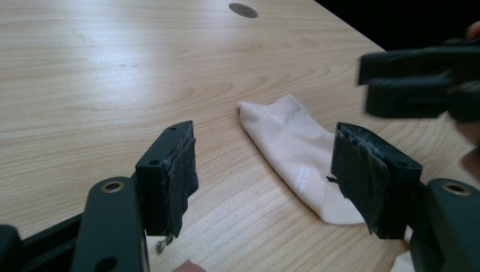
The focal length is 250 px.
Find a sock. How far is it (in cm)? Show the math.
Pixel: (293, 142)
Opposite edges: (266, 106), (361, 222)
Span in the image = √((361 - 266)² + (222 - 106)²) = 150 px
Real span ≈ 12.7 cm
Distance from the camera = focal length × real span / span in the image = 250 × 12.7 / 150 = 21.2 cm
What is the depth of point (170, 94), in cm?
21.3
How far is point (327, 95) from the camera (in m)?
0.291
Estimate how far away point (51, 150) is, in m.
0.149
